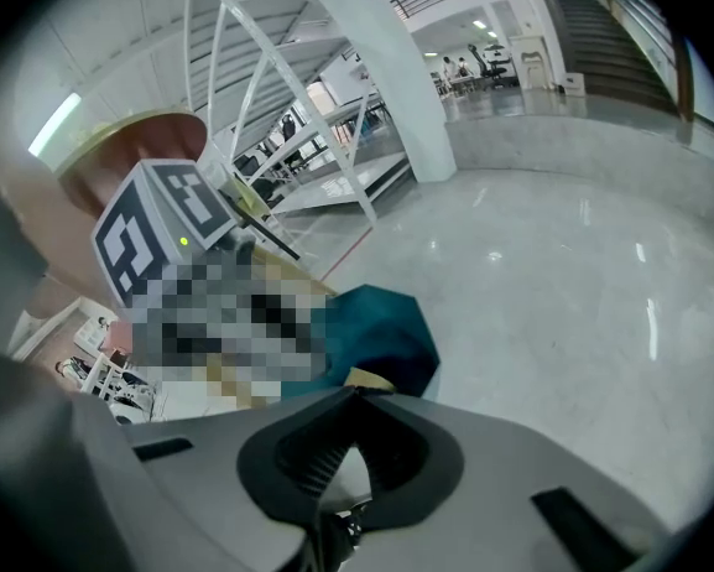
Tell which is farther away: pixel (386, 284) or pixel (415, 172).
pixel (415, 172)
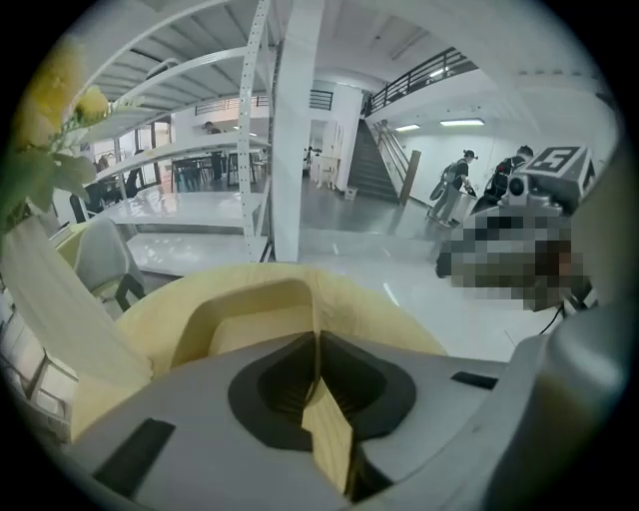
Tell which is farther away: pixel (373, 171) or pixel (241, 277).
pixel (373, 171)
